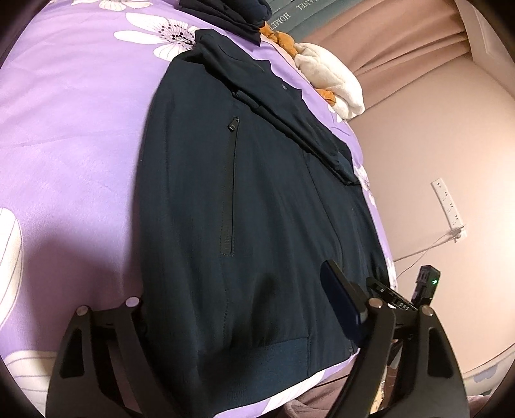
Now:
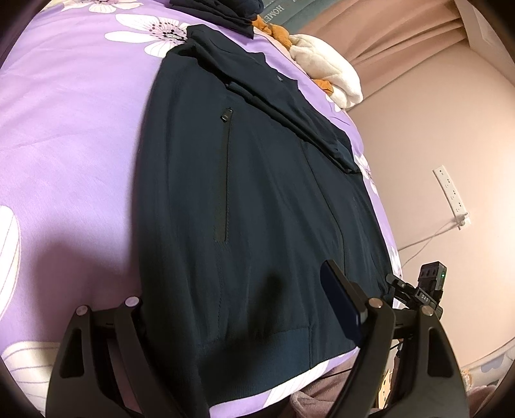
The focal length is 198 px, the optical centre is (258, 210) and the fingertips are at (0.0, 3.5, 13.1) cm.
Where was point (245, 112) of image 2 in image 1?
[250, 121]
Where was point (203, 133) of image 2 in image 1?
[211, 143]
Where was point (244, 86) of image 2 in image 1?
[250, 95]
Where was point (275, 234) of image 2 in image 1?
[278, 245]
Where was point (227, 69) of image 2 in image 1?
[234, 77]
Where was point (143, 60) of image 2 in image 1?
[150, 61]
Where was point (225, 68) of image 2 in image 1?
[232, 76]
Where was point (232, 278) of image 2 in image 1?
[238, 286]
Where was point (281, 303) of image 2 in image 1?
[283, 311]
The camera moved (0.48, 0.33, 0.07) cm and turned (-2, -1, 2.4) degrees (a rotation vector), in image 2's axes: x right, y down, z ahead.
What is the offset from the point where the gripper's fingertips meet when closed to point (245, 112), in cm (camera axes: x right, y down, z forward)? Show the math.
In image 1: (250, 121)
Lens distortion: small
With the camera's turn undone = (250, 121) rotated by (2, 1, -2.4) degrees = (249, 113)
Parallax in x = 249 - 245 = 4 px, too small to triangulate
Depth by eye ~ 23.2 cm
Right of the camera ~ -1.7 cm
Down from the camera ~ -12.6 cm
From the fingertips = (right, down, depth) - fingertips = (-1.7, -12.6, 23.2) - (0.0, 3.5, 13.1) = (-1.7, -16.1, 10.1) cm
Between the fingers? no
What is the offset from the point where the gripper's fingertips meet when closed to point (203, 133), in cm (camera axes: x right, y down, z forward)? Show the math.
In image 1: (211, 143)
Lens distortion: small
With the camera's turn undone = (211, 143) rotated by (2, 1, -2.4) degrees = (211, 137)
Parallax in x = 211 - 203 = 8 px, too small to triangulate
Depth by eye ~ 15.6 cm
Right of the camera ~ -4.7 cm
Down from the camera ~ -6.5 cm
From the fingertips = (right, down, depth) - fingertips = (-4.7, -6.5, 15.6) - (0.0, 3.5, 13.1) = (-4.7, -10.0, 2.5) cm
Between the fingers? no
